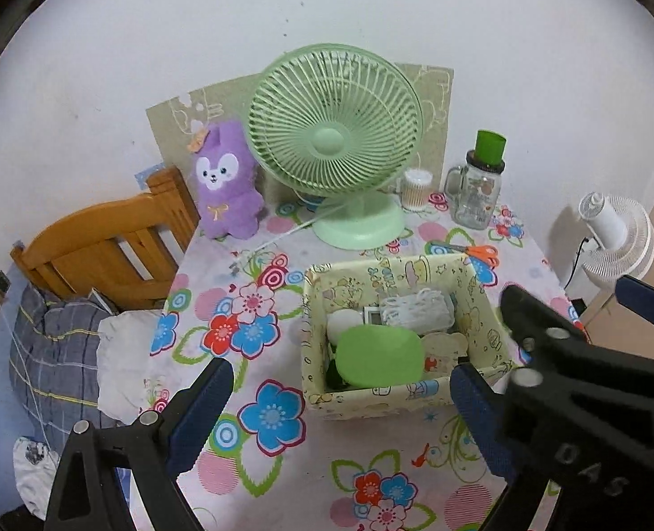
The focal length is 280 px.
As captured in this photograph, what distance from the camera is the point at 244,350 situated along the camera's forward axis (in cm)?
35.6

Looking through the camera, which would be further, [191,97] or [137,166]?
[137,166]

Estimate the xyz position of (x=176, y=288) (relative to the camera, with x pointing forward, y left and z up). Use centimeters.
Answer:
(45.2, 27.8, -3.9)

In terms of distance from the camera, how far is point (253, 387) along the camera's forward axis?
317mm

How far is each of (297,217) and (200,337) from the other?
0.979ft

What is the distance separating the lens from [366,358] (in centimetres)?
26.3

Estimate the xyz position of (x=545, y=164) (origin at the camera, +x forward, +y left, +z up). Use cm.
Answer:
(50.7, -55.6, 27.5)

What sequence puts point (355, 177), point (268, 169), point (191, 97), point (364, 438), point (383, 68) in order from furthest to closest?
point (191, 97) > point (268, 169) > point (355, 177) > point (364, 438) > point (383, 68)

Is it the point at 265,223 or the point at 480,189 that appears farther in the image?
the point at 265,223

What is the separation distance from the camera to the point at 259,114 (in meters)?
0.283

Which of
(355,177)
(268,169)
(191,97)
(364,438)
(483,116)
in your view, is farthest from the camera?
(483,116)

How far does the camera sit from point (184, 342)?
1.219 feet

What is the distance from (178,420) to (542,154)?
0.791 m

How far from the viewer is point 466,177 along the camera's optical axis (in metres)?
0.426

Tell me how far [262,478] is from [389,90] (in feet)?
1.476

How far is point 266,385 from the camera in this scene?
31.9cm

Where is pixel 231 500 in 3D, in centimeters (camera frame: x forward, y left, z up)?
(21.5, 11.6, -26.7)

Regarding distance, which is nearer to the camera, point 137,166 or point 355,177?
point 355,177

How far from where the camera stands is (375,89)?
9.48 inches

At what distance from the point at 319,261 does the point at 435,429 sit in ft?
1.016

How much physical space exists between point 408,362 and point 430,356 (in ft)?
0.149

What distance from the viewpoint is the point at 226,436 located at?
27.4cm

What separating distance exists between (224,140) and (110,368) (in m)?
0.504
